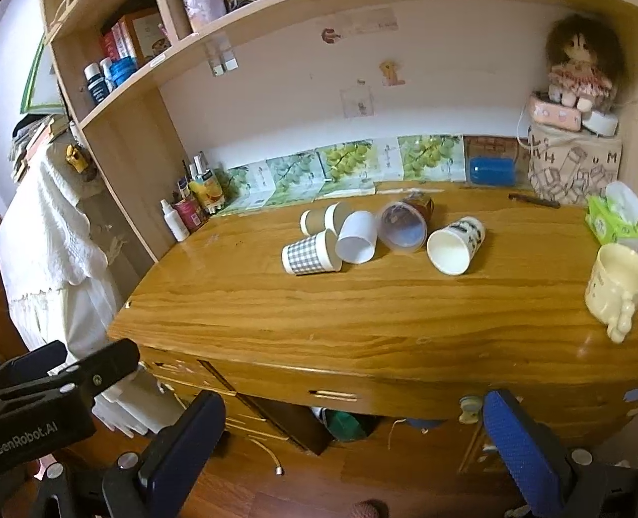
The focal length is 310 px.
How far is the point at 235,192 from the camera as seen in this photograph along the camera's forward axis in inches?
36.87

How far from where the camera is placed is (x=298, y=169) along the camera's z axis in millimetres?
823

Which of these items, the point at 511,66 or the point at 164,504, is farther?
the point at 511,66

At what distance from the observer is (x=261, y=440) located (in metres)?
0.951

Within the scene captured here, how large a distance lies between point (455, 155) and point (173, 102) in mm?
792

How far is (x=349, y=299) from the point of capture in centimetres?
46.4

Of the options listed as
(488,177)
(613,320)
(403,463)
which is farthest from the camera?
(403,463)

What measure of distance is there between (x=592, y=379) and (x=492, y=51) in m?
0.630

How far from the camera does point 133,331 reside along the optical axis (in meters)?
0.585

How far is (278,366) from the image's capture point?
41.0 centimetres

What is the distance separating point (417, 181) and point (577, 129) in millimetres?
397

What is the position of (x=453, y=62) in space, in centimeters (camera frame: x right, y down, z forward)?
(26.3, -43.2, 52.1)

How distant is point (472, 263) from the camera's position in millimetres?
447

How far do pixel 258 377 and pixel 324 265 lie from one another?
0.209 m

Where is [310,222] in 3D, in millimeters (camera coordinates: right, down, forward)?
(-17, -70, 586)

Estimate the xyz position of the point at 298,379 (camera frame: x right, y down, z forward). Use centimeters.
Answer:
(-3.3, 17.3, 42.6)

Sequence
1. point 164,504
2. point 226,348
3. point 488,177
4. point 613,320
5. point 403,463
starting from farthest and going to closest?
1. point 403,463
2. point 488,177
3. point 226,348
4. point 613,320
5. point 164,504

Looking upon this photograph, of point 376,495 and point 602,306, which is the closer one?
point 602,306

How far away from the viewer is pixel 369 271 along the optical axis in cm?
50.0

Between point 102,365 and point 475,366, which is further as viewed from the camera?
point 475,366

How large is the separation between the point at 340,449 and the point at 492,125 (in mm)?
1074

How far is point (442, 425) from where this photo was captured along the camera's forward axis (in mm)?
878

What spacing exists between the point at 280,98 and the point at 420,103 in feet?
1.097
